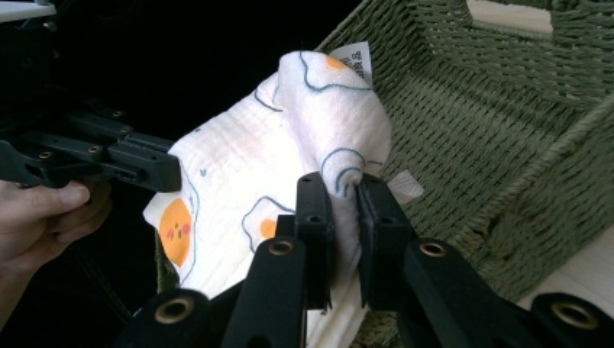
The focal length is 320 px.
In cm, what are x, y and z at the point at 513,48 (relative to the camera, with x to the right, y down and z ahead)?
(18.1, -10.9, 27.3)

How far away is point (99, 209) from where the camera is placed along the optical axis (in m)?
0.237

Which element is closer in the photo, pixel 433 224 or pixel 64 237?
pixel 64 237

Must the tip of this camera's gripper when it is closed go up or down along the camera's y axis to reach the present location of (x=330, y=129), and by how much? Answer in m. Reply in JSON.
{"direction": "up", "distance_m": 0.022}

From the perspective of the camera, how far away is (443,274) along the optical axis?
0.062 m

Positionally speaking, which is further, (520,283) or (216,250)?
(520,283)

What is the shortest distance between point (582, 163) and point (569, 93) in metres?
0.140

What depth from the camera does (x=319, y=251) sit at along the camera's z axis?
0.256 ft

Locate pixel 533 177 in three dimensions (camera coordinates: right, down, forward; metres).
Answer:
(0.106, 0.002, 0.146)

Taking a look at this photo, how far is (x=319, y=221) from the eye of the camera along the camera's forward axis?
8.0 cm

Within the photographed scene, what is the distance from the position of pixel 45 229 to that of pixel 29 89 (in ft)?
0.325

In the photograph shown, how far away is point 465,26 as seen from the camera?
304mm

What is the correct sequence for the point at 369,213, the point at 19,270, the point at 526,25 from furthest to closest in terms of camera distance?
the point at 526,25
the point at 19,270
the point at 369,213

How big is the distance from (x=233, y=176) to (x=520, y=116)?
270 mm

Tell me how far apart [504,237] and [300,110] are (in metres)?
0.125

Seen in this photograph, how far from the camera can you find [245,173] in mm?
163

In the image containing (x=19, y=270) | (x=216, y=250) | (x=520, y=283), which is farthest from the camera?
(x=19, y=270)

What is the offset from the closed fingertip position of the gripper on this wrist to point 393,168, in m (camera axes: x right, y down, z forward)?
(0.086, -0.012, 0.231)

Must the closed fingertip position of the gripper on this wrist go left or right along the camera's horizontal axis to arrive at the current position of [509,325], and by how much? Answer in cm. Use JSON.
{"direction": "right", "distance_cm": 2.3}

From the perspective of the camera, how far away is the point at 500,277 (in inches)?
7.37

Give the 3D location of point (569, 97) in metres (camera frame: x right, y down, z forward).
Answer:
(0.219, -0.063, 0.260)

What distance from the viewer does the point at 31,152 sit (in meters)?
0.170

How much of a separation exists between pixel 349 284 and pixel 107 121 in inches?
7.57

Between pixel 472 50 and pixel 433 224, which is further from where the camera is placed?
pixel 472 50

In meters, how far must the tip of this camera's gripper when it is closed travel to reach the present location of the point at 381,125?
0.032

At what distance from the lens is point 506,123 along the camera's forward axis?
11.47 inches

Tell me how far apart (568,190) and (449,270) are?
0.496 feet
